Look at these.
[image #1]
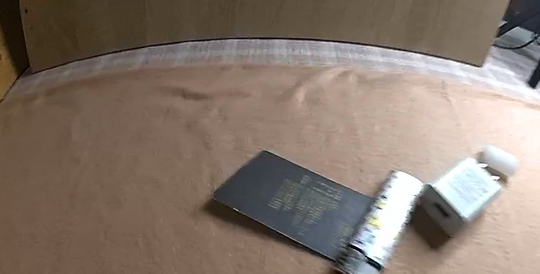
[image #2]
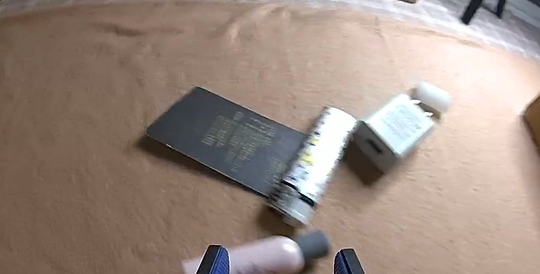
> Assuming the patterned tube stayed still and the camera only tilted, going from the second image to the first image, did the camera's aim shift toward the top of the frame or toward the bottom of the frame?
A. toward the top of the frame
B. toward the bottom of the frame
A
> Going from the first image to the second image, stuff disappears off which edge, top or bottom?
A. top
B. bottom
A
